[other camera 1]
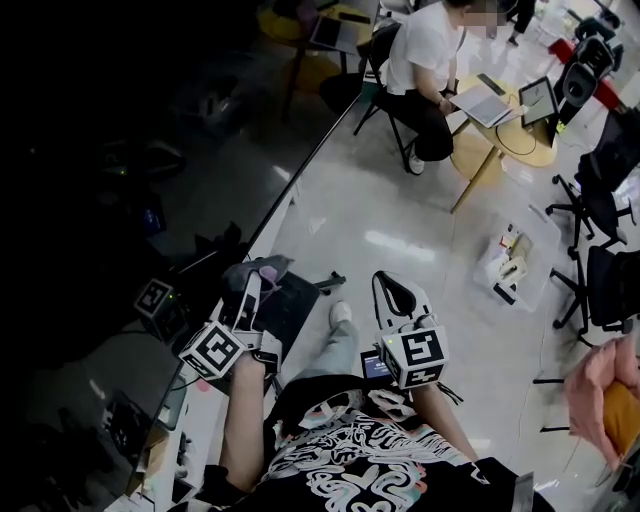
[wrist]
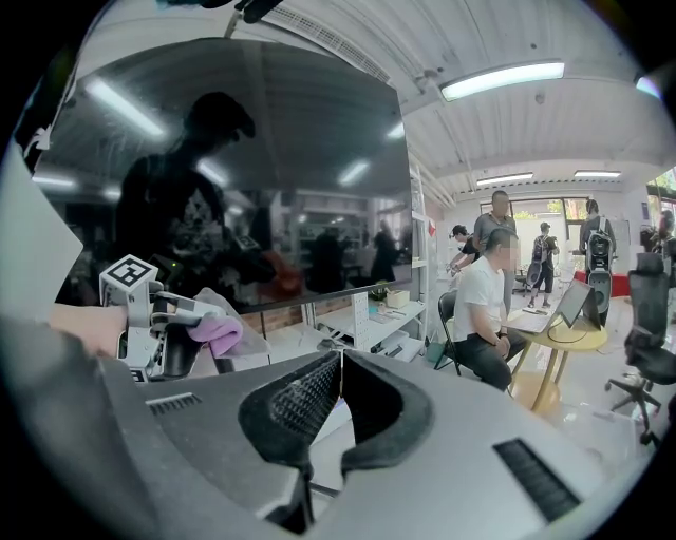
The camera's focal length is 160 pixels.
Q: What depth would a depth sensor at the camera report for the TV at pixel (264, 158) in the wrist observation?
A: approx. 248 mm
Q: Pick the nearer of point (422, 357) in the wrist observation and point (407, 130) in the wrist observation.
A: point (422, 357) in the wrist observation
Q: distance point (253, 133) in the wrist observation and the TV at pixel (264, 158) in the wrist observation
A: approx. 61 mm
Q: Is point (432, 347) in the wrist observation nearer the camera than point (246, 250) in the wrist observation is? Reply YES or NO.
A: NO
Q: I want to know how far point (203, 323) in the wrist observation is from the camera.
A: approx. 159 mm
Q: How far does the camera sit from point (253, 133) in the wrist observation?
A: approx. 227 mm
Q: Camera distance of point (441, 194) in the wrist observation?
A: approx. 3589 mm
